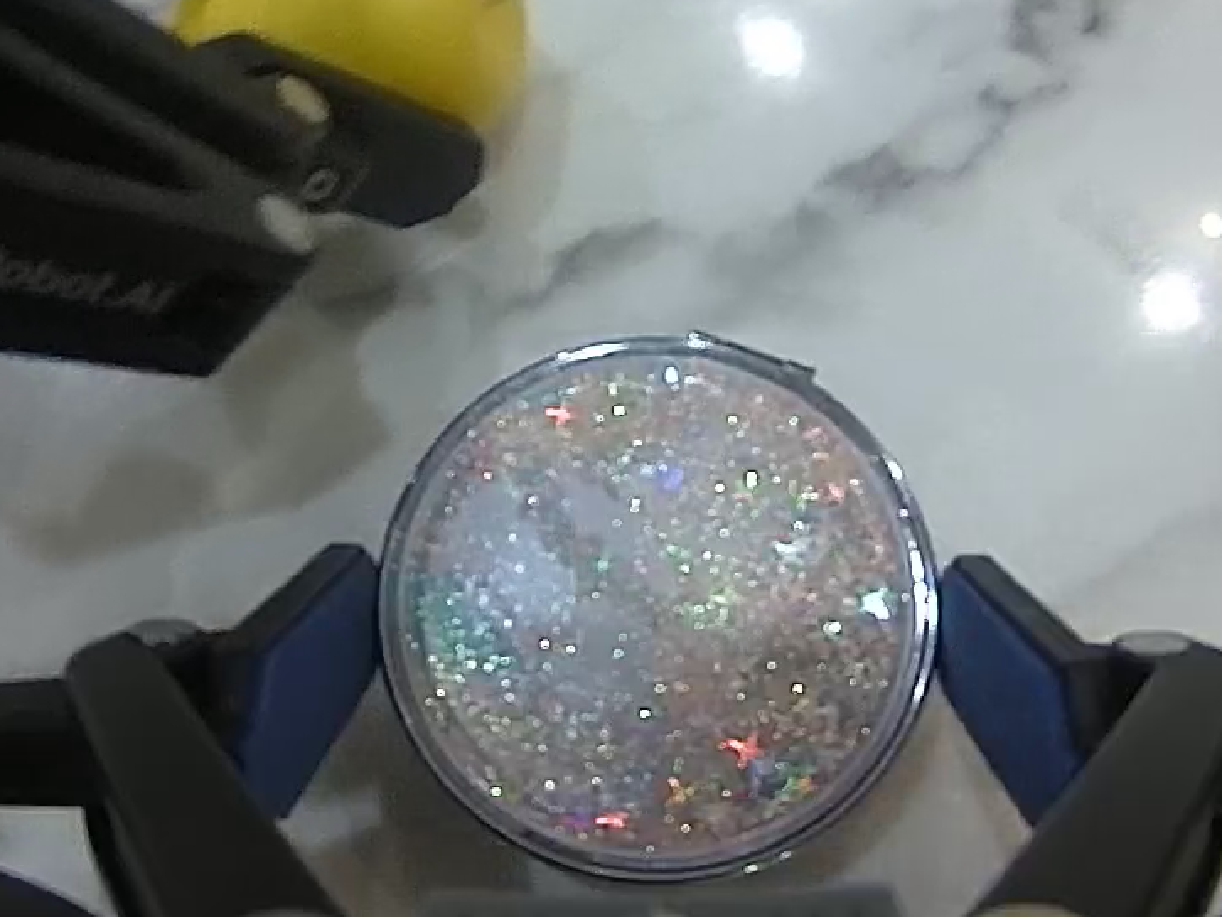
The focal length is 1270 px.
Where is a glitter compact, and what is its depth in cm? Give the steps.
Position in the image: (651, 609)
Endpoints: (381, 626), (934, 594)
Span in pixels = √((934 - 381)² + (626 - 594)²) = 554 px
Physical span ≈ 6.1 cm
Distance = focal length × physical span / span in pixels = 1270 × 6.1 / 554 = 14.0 cm
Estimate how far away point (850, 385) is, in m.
0.197
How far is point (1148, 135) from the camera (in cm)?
21.7
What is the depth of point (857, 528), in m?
0.138
